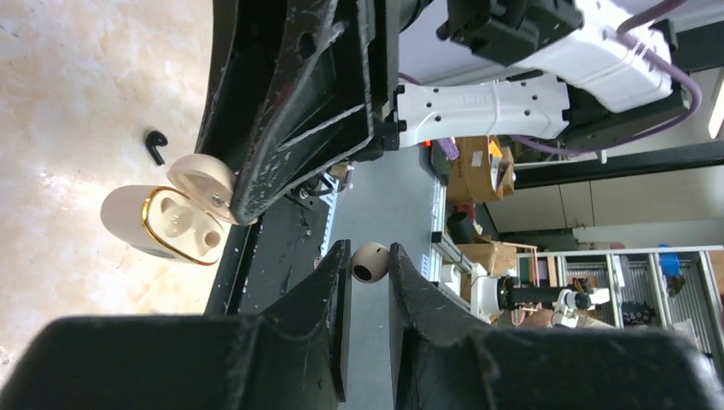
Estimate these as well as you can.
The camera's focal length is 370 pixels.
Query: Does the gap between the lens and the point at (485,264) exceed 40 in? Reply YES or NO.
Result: YES.
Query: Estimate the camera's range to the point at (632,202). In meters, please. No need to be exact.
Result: 4.16 m.
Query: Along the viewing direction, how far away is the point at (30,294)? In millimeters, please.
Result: 253 mm.
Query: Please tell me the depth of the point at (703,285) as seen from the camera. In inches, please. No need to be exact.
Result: 120 in.
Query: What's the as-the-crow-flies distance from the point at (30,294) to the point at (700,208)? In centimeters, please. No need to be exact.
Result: 524 cm.
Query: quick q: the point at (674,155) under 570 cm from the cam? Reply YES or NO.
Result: YES.
